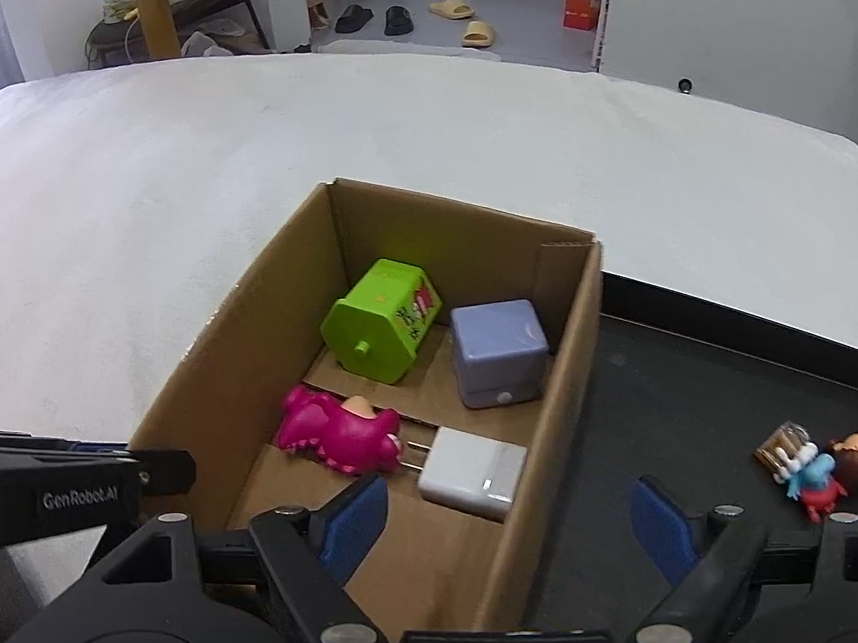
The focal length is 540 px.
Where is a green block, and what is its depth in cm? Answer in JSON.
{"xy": [375, 329], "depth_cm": 25.8}
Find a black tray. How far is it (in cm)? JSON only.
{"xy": [694, 381], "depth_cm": 30.8}
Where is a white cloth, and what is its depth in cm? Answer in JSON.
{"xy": [90, 216], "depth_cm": 40.3}
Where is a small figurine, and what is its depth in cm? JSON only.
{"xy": [354, 439], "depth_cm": 23.7}
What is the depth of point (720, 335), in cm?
31.6
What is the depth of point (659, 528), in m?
0.108
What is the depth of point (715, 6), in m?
1.126
